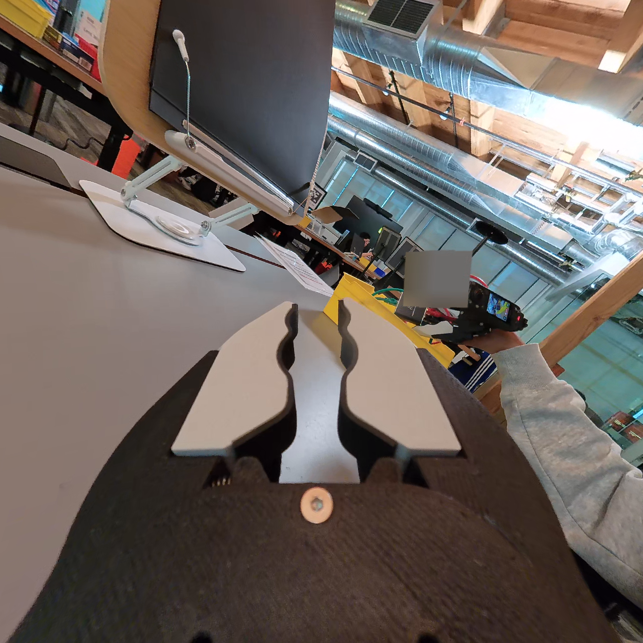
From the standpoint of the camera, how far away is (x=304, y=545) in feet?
0.147

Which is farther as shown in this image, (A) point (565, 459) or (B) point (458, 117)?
(B) point (458, 117)

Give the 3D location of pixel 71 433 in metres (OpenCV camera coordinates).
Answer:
(-0.130, 0.058, 0.140)

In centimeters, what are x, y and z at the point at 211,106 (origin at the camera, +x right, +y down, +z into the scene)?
(-12.7, -24.8, 31.2)

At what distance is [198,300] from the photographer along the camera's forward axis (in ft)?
1.069

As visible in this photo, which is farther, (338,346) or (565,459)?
(338,346)

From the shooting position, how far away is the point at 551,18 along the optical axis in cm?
242.7

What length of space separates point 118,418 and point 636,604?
1.760 feet

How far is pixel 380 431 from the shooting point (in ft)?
0.219

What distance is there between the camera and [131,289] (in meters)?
0.265

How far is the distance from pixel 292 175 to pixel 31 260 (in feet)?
1.198

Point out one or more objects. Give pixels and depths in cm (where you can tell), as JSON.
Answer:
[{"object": "bin", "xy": [351, 288], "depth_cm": 58.3}, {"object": "paper sheet", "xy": [295, 268]}, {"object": "switch", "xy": [412, 310]}, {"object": "grey sleeve", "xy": [556, 435], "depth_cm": 36.5}, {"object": "grey table", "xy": [104, 330], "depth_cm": 20.5}, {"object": "white stand", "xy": [163, 226], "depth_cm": 42.0}]

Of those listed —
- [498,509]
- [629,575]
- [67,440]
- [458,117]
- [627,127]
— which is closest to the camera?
[498,509]

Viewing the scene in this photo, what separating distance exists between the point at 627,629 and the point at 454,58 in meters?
3.454

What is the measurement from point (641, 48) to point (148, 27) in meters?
3.735

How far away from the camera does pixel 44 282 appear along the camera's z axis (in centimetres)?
20.6

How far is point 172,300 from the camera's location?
29.3 centimetres

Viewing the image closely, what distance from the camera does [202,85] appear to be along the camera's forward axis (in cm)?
29.7
